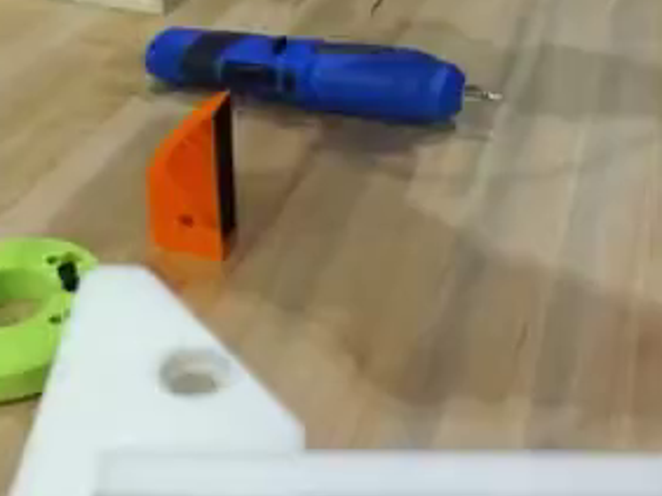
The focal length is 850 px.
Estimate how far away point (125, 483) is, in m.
0.103
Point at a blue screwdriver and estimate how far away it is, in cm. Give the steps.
Location: (376, 81)
Endpoints: (146, 53), (498, 97)
Span in pixels = √((498 - 146)² + (97 - 53)²) = 355 px
Actual span ≈ 23.3 cm
Depth = focal length · actual span / span in pixels = 850 · 23.3 / 355 = 55.8 cm
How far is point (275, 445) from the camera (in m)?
0.127
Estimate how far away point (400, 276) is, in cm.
41.8
